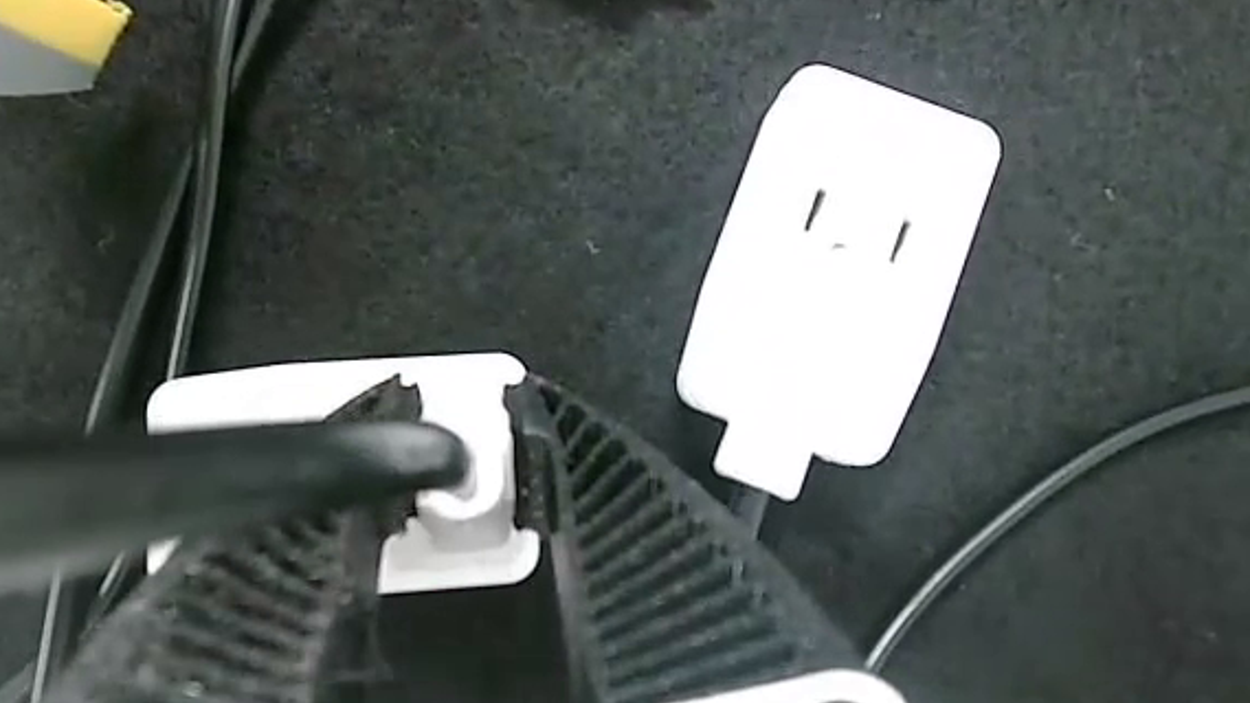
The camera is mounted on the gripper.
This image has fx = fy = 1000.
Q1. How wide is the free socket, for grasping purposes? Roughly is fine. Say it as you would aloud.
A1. three centimetres

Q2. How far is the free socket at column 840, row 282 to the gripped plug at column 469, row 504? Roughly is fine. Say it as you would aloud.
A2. six centimetres

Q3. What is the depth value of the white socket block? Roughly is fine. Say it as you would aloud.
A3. thirteen centimetres

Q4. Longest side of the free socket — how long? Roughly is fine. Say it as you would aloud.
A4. six centimetres

